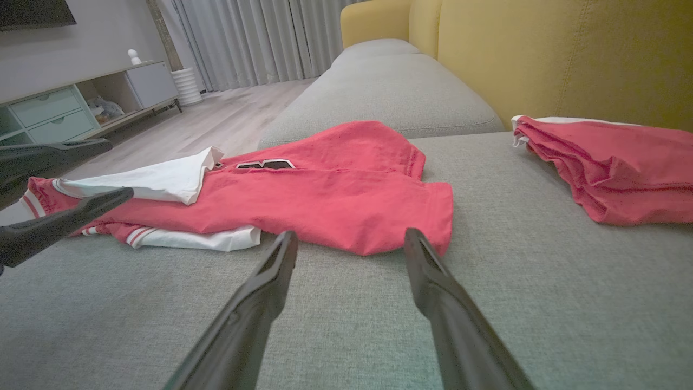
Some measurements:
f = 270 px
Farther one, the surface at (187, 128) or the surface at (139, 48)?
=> surface at (139, 48)
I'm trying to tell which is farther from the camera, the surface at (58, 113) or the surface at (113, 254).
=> surface at (58, 113)
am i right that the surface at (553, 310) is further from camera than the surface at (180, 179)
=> No.
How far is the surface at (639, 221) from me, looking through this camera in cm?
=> 18.5
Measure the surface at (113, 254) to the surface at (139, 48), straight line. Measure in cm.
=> 336.9
